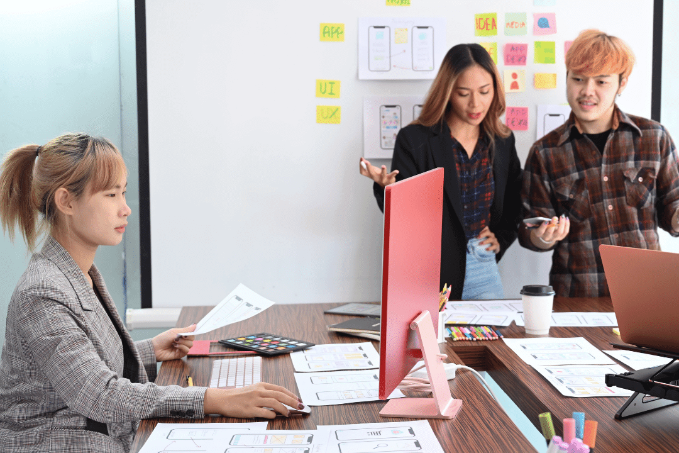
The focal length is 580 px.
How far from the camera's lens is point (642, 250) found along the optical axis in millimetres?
1050

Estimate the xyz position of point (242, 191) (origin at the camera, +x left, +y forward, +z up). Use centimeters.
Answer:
(45, 268, 16)

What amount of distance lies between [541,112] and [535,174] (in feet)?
1.88

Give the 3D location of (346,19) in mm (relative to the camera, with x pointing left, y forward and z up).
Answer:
(-33, 2654, 950)

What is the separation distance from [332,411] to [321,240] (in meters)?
1.67

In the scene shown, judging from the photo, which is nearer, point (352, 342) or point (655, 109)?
point (352, 342)

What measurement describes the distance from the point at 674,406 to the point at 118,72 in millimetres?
2432

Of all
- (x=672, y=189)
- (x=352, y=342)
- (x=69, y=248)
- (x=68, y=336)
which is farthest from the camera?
(x=672, y=189)

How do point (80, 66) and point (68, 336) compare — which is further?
point (80, 66)

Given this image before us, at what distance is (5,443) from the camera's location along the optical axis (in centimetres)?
116

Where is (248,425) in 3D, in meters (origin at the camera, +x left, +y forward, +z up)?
(0.16, 1.05, -0.36)

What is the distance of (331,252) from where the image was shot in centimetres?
276

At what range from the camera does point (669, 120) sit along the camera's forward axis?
301 cm

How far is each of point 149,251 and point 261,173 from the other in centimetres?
62

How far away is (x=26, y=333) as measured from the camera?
3.75 ft

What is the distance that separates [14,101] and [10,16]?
1.17ft

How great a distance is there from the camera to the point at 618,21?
2.83m

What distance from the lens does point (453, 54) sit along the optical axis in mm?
2348

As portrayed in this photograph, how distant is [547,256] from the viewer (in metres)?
2.87

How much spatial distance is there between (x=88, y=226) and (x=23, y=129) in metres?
1.52

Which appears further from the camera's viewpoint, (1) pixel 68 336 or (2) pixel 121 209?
(2) pixel 121 209

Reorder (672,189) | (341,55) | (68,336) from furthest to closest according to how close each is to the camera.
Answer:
(341,55)
(672,189)
(68,336)

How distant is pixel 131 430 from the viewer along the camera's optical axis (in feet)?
3.91
